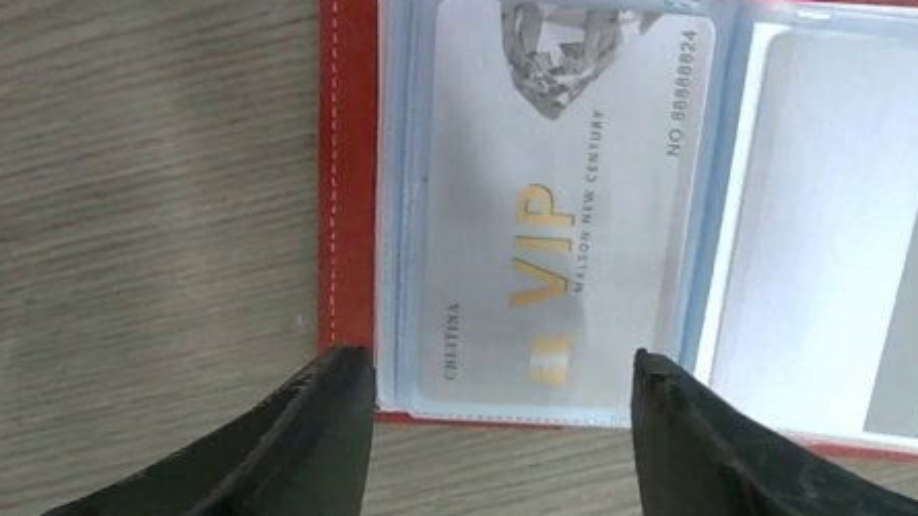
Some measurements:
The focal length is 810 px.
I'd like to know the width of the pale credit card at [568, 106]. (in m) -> 0.054
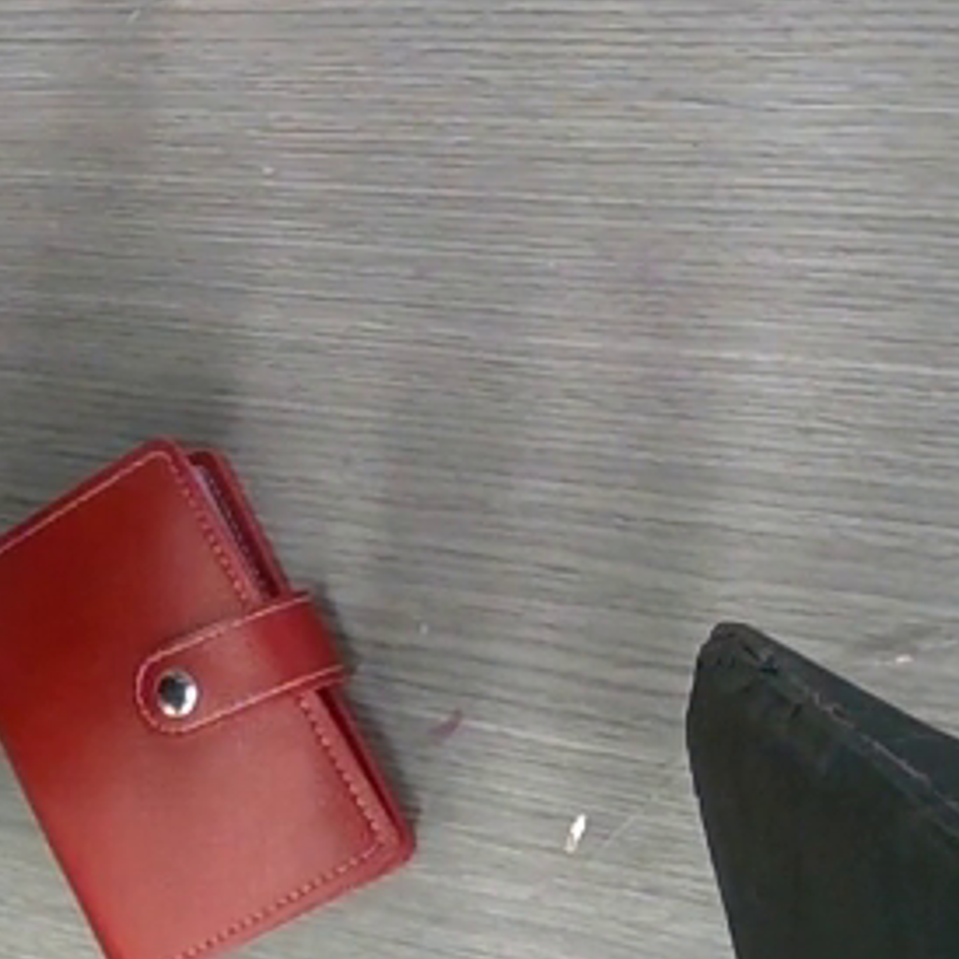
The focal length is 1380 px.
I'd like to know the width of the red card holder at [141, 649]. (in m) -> 0.078
